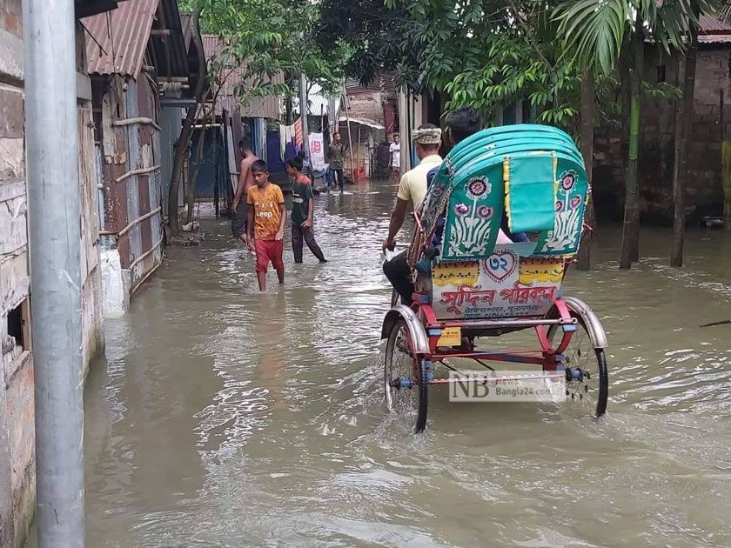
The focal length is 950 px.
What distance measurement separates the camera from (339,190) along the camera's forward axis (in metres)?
29.0

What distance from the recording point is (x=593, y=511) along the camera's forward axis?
15.0 feet

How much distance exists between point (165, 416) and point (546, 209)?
288 cm

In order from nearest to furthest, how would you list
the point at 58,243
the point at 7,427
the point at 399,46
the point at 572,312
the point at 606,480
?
the point at 58,243
the point at 7,427
the point at 606,480
the point at 572,312
the point at 399,46

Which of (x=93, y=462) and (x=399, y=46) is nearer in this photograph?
(x=93, y=462)

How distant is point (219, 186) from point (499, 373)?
52.5 ft

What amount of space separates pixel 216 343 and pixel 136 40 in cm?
332

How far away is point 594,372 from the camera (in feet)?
23.6

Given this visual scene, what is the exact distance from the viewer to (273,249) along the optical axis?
10835 mm

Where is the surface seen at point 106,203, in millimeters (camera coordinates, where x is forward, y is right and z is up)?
(9420, -2539, 696)

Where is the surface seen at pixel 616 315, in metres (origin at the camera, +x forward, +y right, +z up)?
(9.31, 2.48, -0.41)

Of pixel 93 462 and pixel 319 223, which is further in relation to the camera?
pixel 319 223

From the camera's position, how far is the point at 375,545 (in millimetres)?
4318

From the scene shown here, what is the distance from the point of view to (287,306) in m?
10.1

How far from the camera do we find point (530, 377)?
5.59 m

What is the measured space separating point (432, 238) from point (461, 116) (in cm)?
109

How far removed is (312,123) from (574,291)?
74.8 ft

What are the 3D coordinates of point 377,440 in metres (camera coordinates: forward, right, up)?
(5.68, 0.07, -1.00)

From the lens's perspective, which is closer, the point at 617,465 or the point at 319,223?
the point at 617,465

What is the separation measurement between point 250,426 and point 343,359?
178 centimetres

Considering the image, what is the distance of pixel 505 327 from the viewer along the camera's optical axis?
5855 mm

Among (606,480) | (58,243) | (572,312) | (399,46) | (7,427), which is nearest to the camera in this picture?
(58,243)

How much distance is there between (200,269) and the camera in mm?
12864
